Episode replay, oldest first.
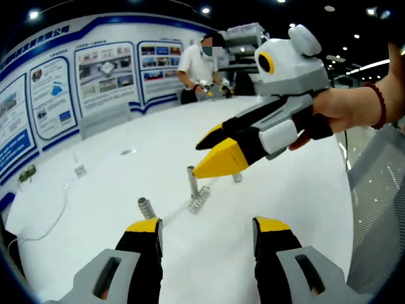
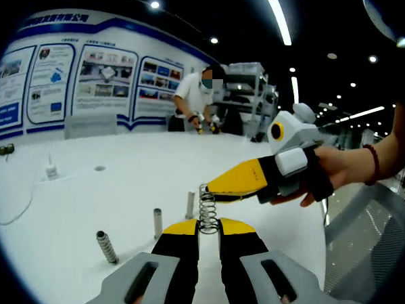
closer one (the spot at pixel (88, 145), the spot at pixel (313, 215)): the spot at pixel (313, 215)
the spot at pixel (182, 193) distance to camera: 33.3 cm
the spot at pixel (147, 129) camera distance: 237.1 cm
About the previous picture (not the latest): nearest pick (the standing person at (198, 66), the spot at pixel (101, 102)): the standing person at (198, 66)
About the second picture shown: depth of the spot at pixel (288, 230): 22.3 cm
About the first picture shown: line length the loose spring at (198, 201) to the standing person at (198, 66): 148.2 cm
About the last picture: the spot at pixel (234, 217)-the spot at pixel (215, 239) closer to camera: the spot at pixel (215, 239)
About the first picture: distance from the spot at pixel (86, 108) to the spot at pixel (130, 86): 75.8 cm
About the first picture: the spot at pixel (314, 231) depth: 12.9 cm
